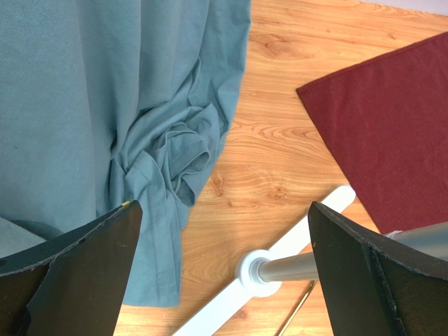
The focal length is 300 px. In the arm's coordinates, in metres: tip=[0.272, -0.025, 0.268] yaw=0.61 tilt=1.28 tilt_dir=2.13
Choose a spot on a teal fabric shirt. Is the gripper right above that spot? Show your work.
Teal fabric shirt: at (81, 89)
Spot straight below the gripper: (185, 263)
Offset right in the picture ≈ -0.090 m
Offset up in the picture ≈ 0.085 m
Picture right, in the arm's axes = (cos(yaw), sin(yaw)) = (cos(0.61), sin(0.61)) = (0.820, 0.573)
Picture up, in the arm's axes = (-sin(yaw), cos(yaw)) = (-0.573, 0.820)
Move = offset right · picture right + offset up · picture up = -0.090 · (0.820, 0.573) + 0.085 · (-0.573, 0.820) = (-0.123, 0.018) m
New position = tip + move = (0.272, -0.025) + (-0.123, 0.018) = (0.149, -0.007) m
Distance to move = √((-0.123)² + 0.018²) = 0.124 m
Lined up (within 0.02 m)? 0.124 ≥ 0.02, so no
